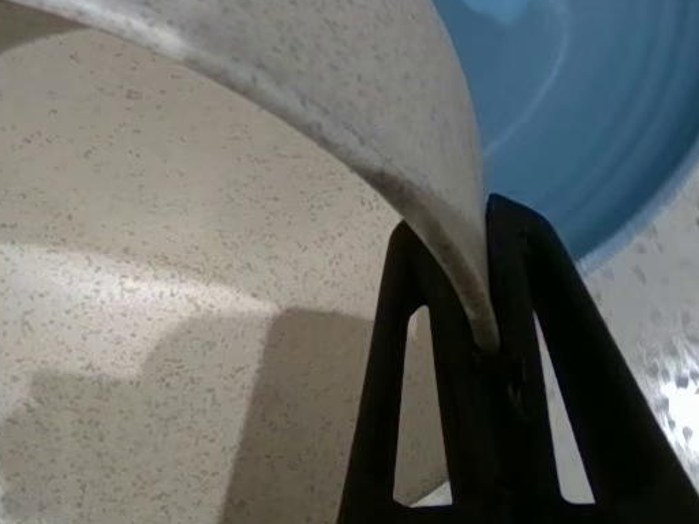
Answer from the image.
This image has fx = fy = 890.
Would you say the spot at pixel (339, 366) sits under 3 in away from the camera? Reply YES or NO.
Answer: NO
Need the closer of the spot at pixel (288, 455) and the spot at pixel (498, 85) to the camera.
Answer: spot at pixel (288, 455)
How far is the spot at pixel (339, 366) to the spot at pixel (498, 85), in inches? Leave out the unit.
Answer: 3.7
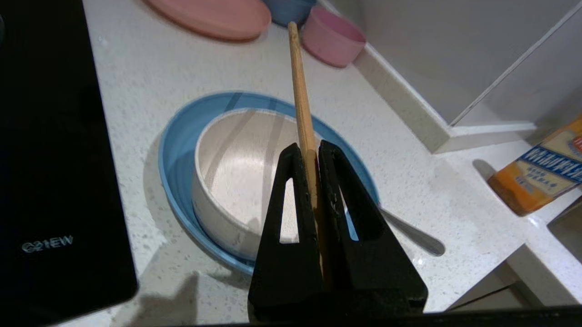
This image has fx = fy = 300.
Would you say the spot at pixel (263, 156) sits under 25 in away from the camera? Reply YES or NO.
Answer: YES
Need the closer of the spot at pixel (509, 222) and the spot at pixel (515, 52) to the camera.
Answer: spot at pixel (515, 52)
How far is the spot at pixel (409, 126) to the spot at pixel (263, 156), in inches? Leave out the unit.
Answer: 13.7
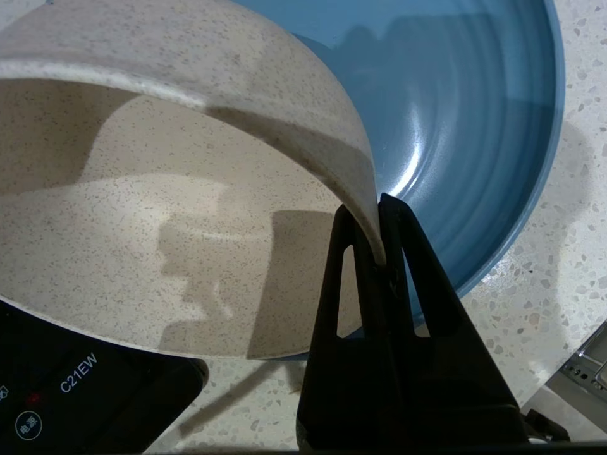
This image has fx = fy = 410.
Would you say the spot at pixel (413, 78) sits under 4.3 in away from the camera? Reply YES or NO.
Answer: NO
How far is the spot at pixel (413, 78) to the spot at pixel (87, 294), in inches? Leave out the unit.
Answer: 6.3
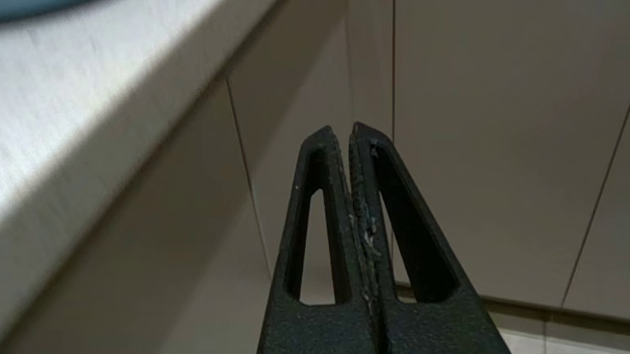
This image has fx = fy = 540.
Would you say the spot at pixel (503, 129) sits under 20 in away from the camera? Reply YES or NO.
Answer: NO
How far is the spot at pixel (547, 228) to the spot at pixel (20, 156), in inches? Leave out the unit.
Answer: 33.2
